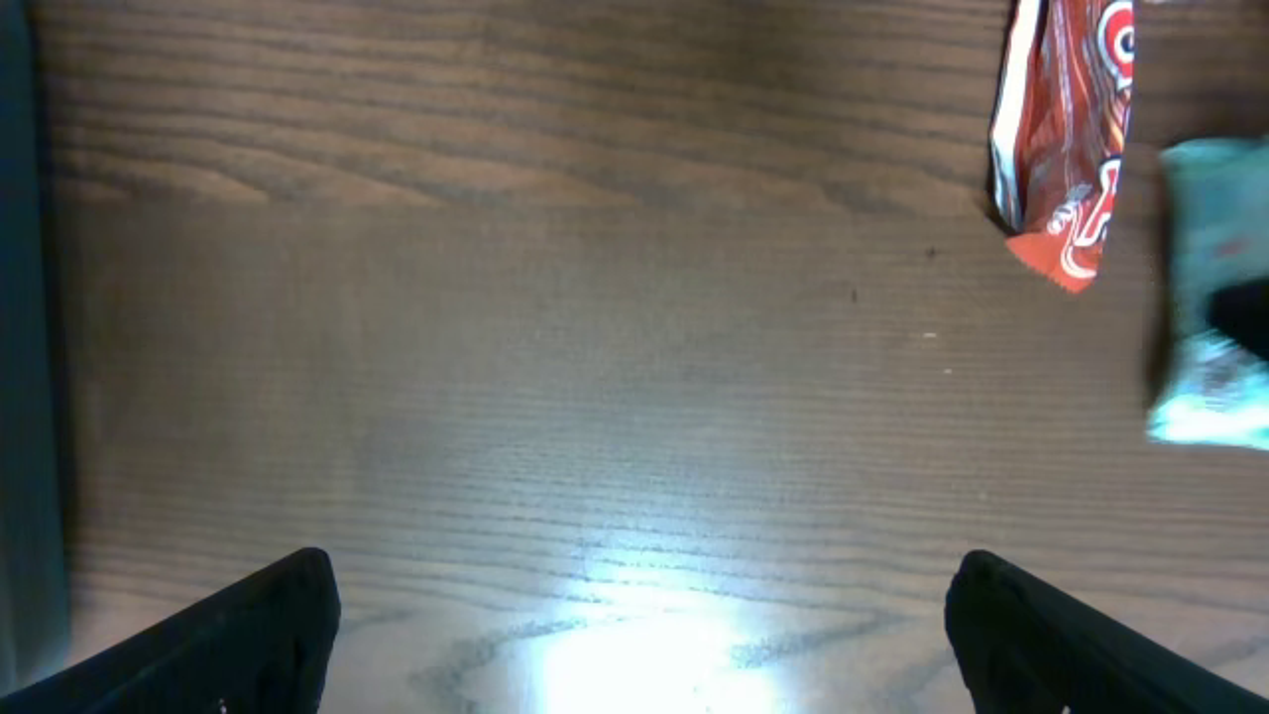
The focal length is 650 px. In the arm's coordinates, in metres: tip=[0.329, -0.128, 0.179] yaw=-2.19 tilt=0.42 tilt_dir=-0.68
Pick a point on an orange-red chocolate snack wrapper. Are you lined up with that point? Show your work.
Orange-red chocolate snack wrapper: at (1059, 127)
Spot straight below the gripper: (623, 420)
Gap right in the picture ≈ 0.184 m
Gap up in the picture ≈ 0.128 m
Picture right, in the arm's axes = (cos(yaw), sin(yaw)) = (cos(-2.19), sin(-2.19)) = (-0.580, -0.814)
Picture up, in the arm's axes = (-sin(yaw), cos(yaw)) = (0.814, -0.580)
Move = gap right × picture right + gap up × picture up = 0.184 × (-0.580, -0.814) + 0.128 × (0.814, -0.580) = (-0.003, -0.224) m
Target = tip + move = (0.329, -0.128) + (-0.003, -0.224) = (0.326, -0.352) m
Length of the move = √((-0.003)² + (-0.224)²) = 0.224 m
Lined up (within 0.02 m)? 0.224 ≥ 0.02, so no
